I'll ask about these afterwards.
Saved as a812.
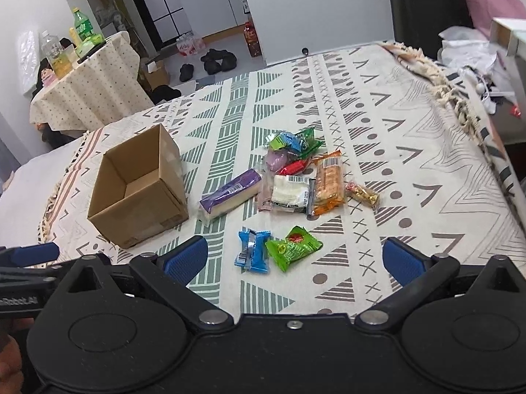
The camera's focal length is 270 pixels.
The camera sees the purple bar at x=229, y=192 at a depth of 42cm.
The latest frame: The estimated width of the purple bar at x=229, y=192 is 4cm.
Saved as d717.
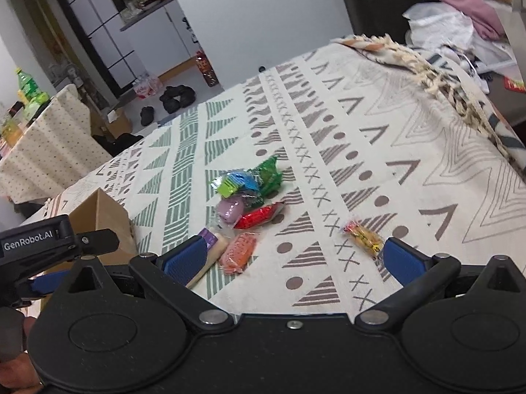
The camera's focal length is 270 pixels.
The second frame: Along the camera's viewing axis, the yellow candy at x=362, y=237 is 27cm out.
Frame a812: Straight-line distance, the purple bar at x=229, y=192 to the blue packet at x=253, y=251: 11cm.
